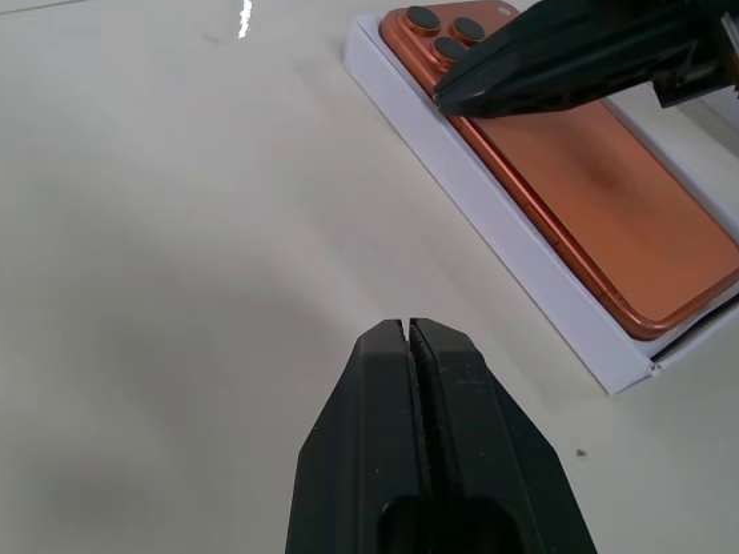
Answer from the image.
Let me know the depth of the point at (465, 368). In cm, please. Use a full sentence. Looking through the camera, the point at (465, 368) is about 7.5 centimetres away.
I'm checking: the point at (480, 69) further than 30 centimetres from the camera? no
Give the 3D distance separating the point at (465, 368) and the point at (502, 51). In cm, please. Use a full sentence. The point at (465, 368) and the point at (502, 51) sit about 12.6 centimetres from each other.
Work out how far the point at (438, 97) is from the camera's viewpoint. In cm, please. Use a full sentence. The point at (438, 97) has a depth from the camera of 17.8 centimetres.
